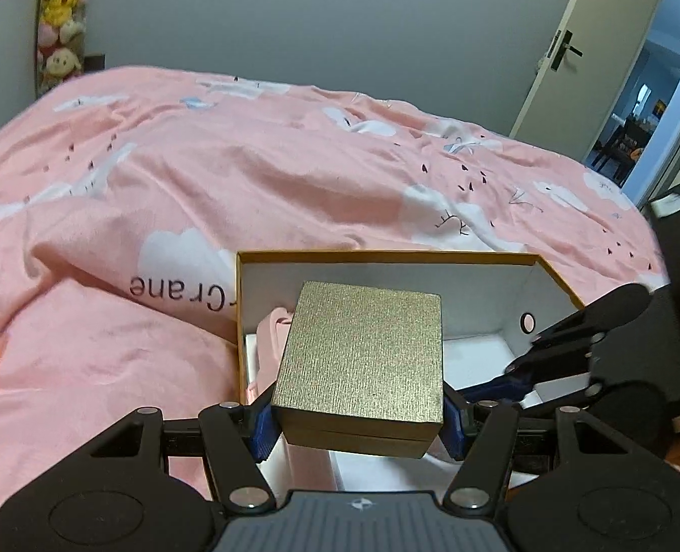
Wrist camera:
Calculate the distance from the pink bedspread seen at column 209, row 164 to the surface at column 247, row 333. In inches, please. approximately 7.0 in
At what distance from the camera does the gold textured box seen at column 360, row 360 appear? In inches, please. approximately 4.8 in
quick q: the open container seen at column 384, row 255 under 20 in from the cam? yes
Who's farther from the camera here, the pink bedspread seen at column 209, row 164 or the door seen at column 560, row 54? the door
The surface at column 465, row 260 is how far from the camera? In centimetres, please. approximately 32.8 cm
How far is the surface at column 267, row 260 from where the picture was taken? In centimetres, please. approximately 28.7 cm
